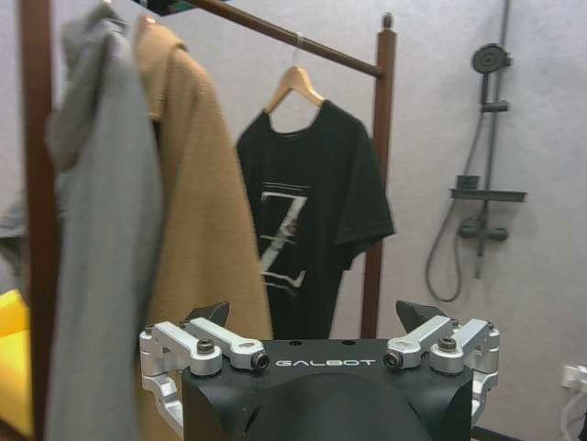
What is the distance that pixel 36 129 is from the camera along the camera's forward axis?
14.46 inches

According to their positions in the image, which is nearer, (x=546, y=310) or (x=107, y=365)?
(x=107, y=365)

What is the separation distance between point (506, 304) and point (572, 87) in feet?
2.975

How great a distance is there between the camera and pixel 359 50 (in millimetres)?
1781

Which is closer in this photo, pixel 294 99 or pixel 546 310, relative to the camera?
pixel 546 310

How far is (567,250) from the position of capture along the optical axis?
56.52 inches

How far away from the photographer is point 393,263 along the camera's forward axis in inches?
69.43

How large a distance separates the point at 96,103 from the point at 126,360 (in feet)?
0.805

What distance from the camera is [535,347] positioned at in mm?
1504

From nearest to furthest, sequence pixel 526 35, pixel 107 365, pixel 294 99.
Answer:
pixel 107 365 < pixel 526 35 < pixel 294 99

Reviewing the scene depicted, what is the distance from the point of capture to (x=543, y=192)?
57.58 inches

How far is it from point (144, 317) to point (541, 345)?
66.56 inches

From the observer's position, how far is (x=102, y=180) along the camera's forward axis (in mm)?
334

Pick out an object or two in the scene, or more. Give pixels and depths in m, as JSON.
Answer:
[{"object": "black T-shirt", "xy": [308, 220], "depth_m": 0.720}, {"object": "grey garment", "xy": [100, 240], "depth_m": 0.321}]

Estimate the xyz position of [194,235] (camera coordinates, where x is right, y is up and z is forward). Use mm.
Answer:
(-100, -11, 363)

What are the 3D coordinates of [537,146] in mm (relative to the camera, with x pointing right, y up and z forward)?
(992, 319, 1464)

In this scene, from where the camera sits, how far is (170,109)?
377 millimetres

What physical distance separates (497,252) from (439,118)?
0.645 meters
